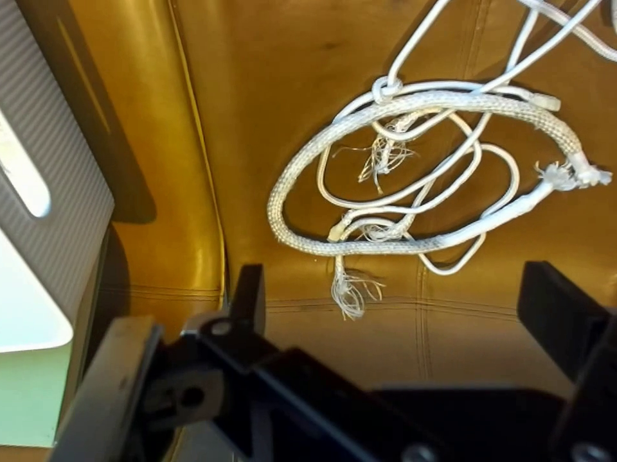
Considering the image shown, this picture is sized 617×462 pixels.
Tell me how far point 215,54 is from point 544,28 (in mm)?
241

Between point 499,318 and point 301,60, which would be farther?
point 499,318

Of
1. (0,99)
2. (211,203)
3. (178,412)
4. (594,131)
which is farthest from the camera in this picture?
(211,203)

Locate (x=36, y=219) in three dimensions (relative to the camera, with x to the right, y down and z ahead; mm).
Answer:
(-193, -8, 336)

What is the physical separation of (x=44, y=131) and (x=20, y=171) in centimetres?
4.3

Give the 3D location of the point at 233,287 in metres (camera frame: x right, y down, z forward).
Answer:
(-0.081, 0.061, 0.508)

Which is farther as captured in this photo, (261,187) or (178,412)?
(261,187)

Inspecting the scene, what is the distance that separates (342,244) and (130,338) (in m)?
0.38

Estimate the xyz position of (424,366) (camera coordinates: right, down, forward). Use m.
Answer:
(0.123, 0.144, 0.501)

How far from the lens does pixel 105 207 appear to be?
445 millimetres

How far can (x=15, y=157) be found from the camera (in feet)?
1.08

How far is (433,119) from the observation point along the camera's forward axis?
1.262 ft

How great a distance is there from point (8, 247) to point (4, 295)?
67 millimetres

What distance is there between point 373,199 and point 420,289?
0.13 m

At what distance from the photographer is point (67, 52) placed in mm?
368

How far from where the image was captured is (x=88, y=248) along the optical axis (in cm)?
40.4

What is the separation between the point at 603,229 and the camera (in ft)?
1.48

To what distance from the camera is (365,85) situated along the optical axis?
1.224ft

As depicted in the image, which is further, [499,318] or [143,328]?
[499,318]

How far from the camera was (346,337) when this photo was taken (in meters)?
0.52

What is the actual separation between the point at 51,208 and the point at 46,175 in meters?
0.03

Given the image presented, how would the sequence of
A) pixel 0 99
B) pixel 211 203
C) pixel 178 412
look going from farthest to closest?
pixel 211 203 → pixel 0 99 → pixel 178 412

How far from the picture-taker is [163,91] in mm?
382
